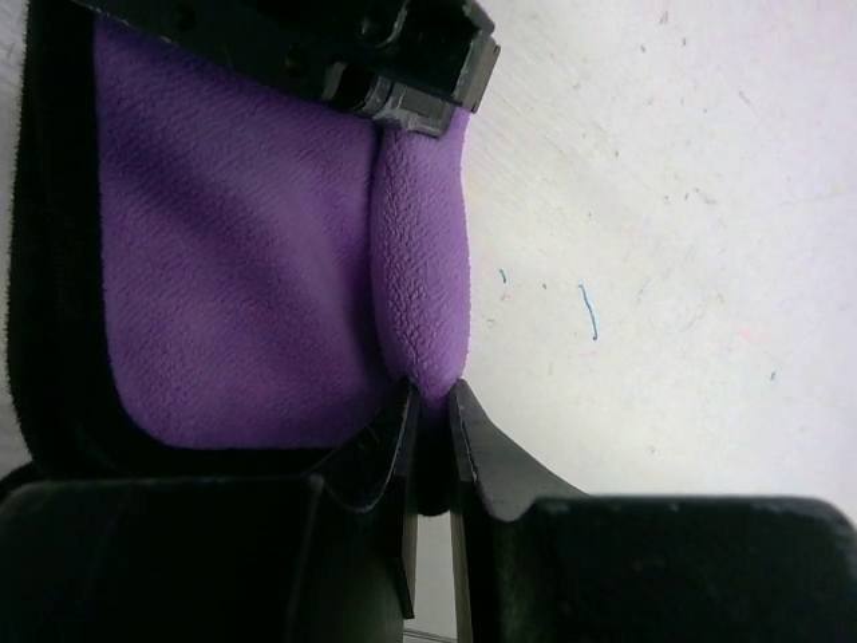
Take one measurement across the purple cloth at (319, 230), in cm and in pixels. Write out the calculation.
Actual span: about 9.5 cm
Endpoints: (103, 235), (465, 227)
Span in pixels = sqrt((465 - 103)^2 + (235 - 227)^2) = 362 px
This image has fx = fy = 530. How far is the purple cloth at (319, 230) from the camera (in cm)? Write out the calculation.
Depth = focal length * actual span / span in pixels = 530 * 9.5 / 362 = 13.9 cm
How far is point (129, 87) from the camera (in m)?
0.129
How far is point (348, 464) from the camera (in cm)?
8.7
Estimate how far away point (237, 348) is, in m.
0.145
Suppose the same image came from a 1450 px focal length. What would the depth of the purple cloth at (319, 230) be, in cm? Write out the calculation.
Depth = focal length * actual span / span in pixels = 1450 * 9.5 / 362 = 38.1 cm
